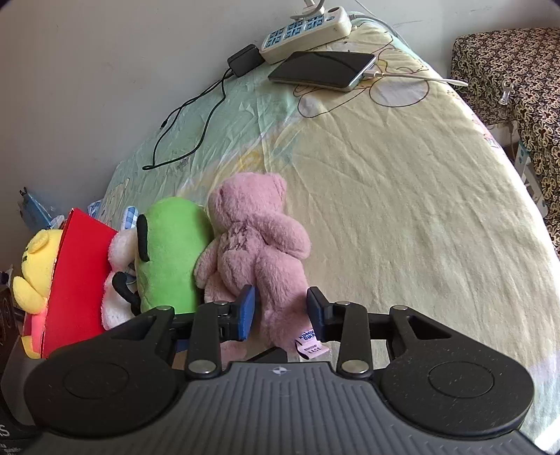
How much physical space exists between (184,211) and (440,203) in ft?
0.684

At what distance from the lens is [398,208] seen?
0.594ft

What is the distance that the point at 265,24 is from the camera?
0.416m

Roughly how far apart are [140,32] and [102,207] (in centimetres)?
46.1

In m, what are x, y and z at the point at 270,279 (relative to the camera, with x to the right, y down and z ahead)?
(-0.007, 0.034, 0.169)

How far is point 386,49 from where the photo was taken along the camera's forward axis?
0.884 ft

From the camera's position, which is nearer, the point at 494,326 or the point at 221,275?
the point at 494,326

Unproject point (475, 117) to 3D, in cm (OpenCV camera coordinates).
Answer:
(17.8, -10.1, 17.5)

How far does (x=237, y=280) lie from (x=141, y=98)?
0.584 meters

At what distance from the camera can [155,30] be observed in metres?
0.386

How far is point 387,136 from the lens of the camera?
0.213 meters

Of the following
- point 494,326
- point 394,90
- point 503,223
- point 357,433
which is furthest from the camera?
point 394,90

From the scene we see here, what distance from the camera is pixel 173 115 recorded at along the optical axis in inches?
22.01

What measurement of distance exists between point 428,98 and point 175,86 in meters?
0.540

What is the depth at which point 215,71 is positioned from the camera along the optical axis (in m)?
0.500

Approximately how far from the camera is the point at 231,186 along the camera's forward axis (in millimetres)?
202

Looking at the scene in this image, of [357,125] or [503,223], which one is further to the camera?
[357,125]

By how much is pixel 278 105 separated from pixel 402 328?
1.068 feet

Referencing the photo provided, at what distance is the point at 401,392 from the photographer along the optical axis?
0.147ft

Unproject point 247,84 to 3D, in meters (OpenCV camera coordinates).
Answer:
(-0.062, -0.256, 0.418)

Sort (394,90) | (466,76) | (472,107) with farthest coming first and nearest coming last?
(472,107)
(466,76)
(394,90)

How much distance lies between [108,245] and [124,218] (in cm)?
4.2

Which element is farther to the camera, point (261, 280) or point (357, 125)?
point (357, 125)
